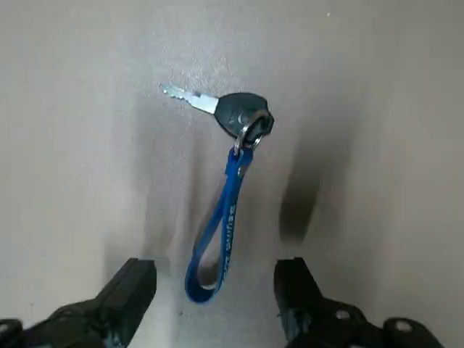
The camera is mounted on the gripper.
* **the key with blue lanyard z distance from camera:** 0.155 metres
